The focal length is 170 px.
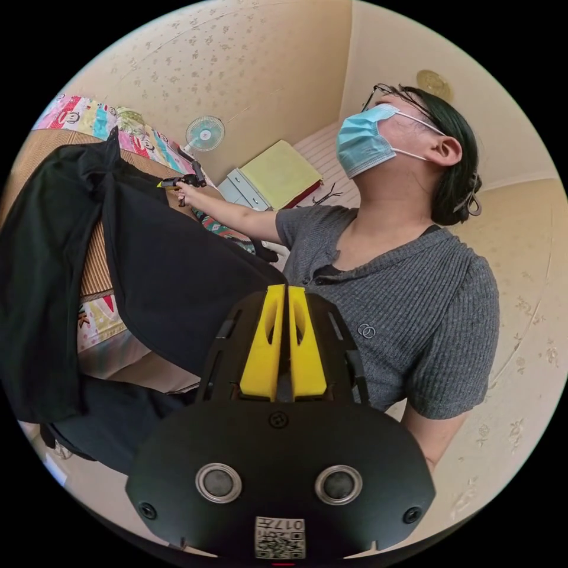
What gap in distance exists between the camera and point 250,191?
2.16 metres

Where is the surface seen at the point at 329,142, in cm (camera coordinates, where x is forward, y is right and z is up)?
(226.8, 76.6, 268.9)

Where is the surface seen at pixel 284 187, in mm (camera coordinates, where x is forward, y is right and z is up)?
(2225, -47, 1534)

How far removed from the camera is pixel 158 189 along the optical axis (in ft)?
1.65

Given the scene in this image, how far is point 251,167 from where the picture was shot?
215.6cm

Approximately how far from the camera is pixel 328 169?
2.39 meters

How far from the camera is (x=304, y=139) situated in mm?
2285

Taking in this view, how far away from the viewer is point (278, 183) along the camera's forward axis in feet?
7.25

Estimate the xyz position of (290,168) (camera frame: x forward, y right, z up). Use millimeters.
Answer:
(2166, 34, 1852)

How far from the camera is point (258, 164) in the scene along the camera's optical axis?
214.6cm

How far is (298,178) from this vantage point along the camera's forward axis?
220.0 centimetres

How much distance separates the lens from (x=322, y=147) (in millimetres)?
2300
